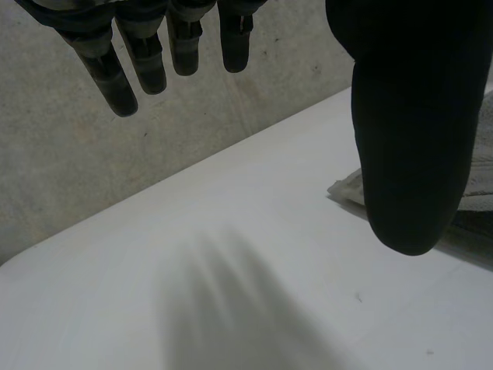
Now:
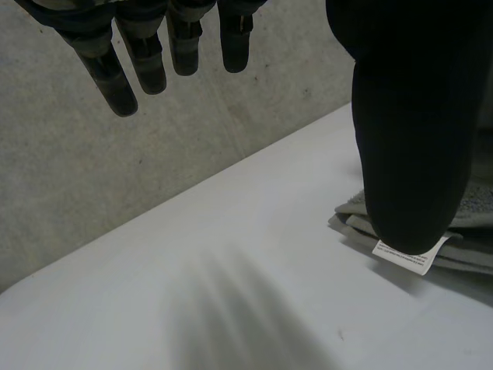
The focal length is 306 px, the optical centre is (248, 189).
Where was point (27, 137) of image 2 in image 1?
[30, 104]
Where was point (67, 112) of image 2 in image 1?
[71, 80]
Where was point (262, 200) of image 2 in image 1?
[271, 173]
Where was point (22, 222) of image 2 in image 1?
[25, 192]
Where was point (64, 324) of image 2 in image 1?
[69, 290]
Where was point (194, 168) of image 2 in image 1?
[199, 143]
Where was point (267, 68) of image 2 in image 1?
[277, 42]
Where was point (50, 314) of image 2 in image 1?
[53, 281]
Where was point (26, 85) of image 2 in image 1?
[29, 49]
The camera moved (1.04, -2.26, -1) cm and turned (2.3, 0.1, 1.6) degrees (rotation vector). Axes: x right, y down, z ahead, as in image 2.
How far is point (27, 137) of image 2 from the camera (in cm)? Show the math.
In image 1: (30, 104)
Lens distortion: small
With the camera's turn undone = (30, 104) rotated by (-2.3, -0.1, -1.6) degrees = (29, 123)
Shift in y = 123 - 137 = -14 px
Pixels from centre = 123 - 189 = -66 px
Depth = (focal length * move down - pixels from centre * move ahead) / shift = (306 * (-2.26) - (-66) * (-1)) / (-14) = (-691.56 - 66) / (-14) = -757.56 / (-14) = 54.1 cm
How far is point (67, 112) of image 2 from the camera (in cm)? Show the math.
In image 1: (71, 80)
Lens distortion: small
With the camera's turn undone = (71, 80) rotated by (-2.3, -0.1, -1.6) degrees = (70, 98)
Shift in y = 98 - 112 = -14 px
Pixels from centre = 98 - 189 = -91 px
Depth = (focal length * move down - pixels from centre * move ahead) / shift = (306 * (-2.26) - (-91) * (-1)) / (-14) = (-691.56 - 91) / (-14) = -782.56 / (-14) = 55.9 cm
